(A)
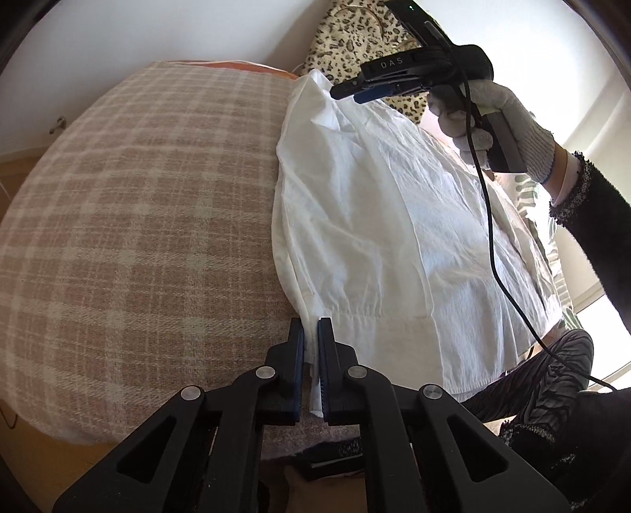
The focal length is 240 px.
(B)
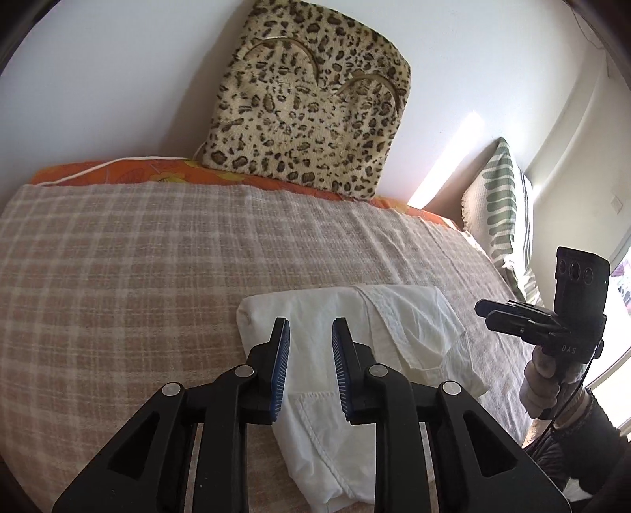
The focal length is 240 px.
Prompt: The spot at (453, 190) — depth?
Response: 81.3 cm

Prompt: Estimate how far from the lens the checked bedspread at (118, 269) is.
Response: 18.0 cm

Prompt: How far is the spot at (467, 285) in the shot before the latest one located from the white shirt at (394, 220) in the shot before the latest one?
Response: 10.0 cm

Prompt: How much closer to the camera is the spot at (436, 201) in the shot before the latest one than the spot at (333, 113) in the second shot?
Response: 9.4 cm

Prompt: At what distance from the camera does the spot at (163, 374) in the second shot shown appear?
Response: 14.4 cm

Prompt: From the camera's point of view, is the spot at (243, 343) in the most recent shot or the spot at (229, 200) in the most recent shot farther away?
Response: the spot at (229, 200) in the most recent shot

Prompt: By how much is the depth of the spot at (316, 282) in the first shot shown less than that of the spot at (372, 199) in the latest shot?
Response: 38.0 cm

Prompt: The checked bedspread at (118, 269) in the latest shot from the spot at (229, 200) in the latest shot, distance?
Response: 17.7 cm

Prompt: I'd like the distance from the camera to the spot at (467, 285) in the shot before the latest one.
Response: 20.4 cm

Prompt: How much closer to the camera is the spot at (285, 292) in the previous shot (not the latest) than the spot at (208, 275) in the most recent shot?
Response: 8.1 cm

